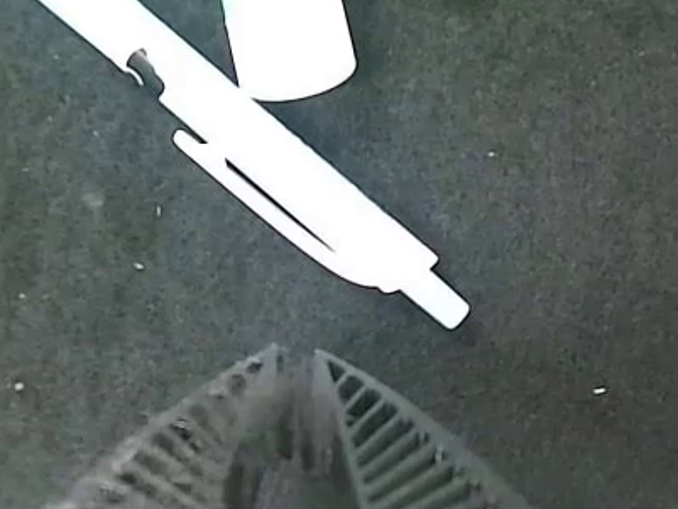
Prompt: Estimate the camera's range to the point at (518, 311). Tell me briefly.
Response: The camera is 14.0 centimeters from the point at (518, 311).

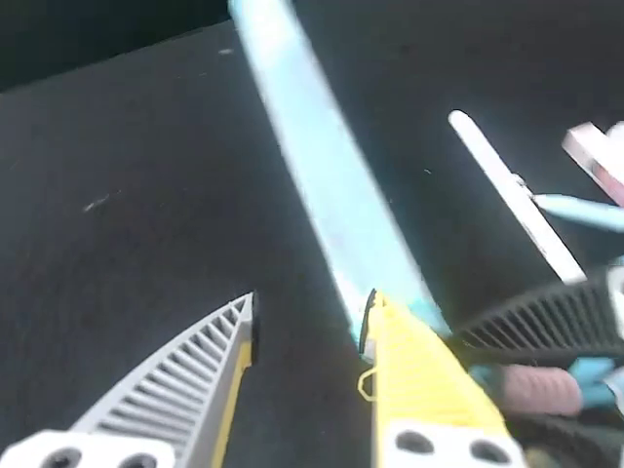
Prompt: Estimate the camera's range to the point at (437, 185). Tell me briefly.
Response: The camera is 30.5 centimeters from the point at (437, 185).

